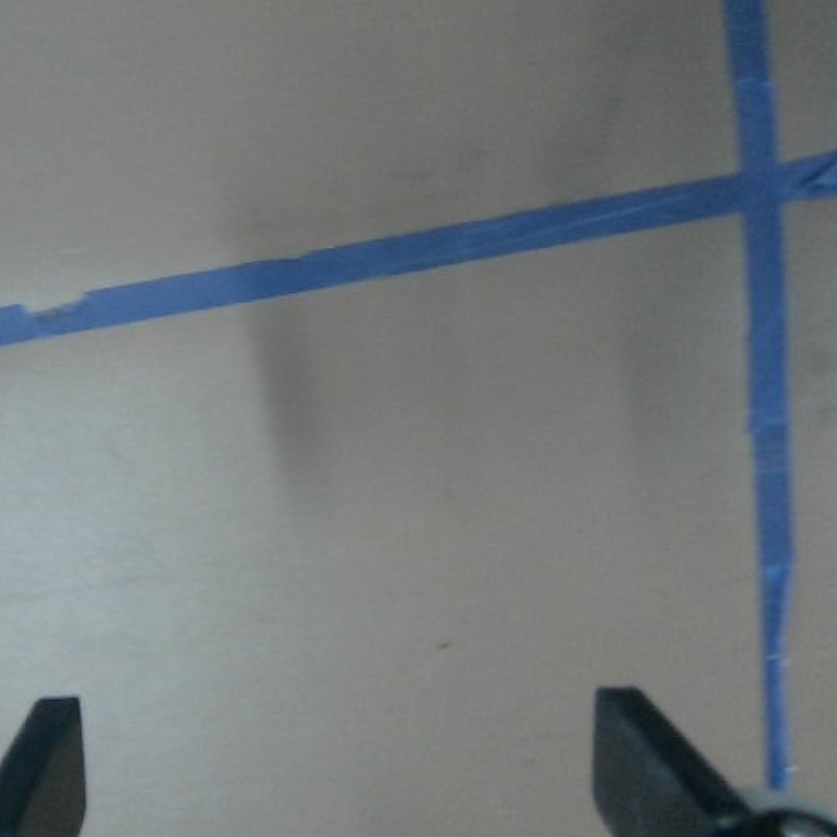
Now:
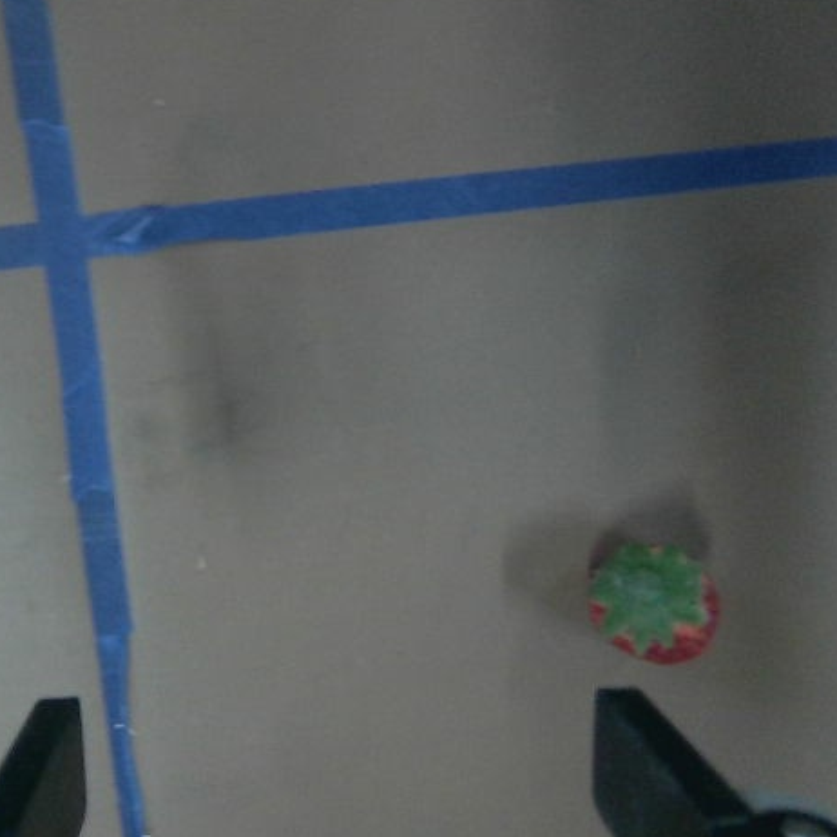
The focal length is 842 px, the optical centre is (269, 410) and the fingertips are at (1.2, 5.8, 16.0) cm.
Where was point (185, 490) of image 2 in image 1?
out of view
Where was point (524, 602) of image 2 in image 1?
out of view
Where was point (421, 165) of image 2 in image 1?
out of view
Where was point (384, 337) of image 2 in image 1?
out of view
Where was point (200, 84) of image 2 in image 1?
out of view
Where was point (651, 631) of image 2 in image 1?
out of view
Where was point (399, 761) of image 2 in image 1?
out of view
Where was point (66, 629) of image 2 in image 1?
[732, 560]
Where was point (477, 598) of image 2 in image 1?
out of view
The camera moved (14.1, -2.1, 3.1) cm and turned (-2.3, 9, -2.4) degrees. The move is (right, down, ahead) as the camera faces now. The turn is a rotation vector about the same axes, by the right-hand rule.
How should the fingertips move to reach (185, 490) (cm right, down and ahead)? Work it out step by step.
Match in image 1: out of view, so can't triangulate
Estimated depth ≈ 21.6 cm
Right of the camera = (x − centre x) × depth / focal length = (185 − 269) × 21.6 / 842 = -2.2 cm
Down from the camera = (y − centre y) × depth / focal length = (490 − 410) × 21.6 / 842 = 2.1 cm
From the fingertips = (right, down, depth) − fingertips = (-2.2, 2.1, 21.6) − (1.2, 5.8, 16.0) = (-3.4, -3.7, 5.6) cm
Is that point where the fingertips would close? no
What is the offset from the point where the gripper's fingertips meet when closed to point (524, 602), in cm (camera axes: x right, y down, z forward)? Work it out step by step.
Match in image 1: out of view, so can't triangulate
Estimated depth ≈ 23.9 cm
Right of the camera = (x − centre x) × depth / focal length = (524 − 269) × 23.9 / 842 = 7.2 cm
Down from the camera = (y − centre y) × depth / focal length = (602 − 410) × 23.9 / 842 = 5.4 cm
From the fingertips = (right, down, depth) − fingertips = (7.2, 5.4, 23.9) − (1.2, 5.8, 16.0) = (6.0, -0.4, 7.9) cm
Is that point where the fingertips would close? no
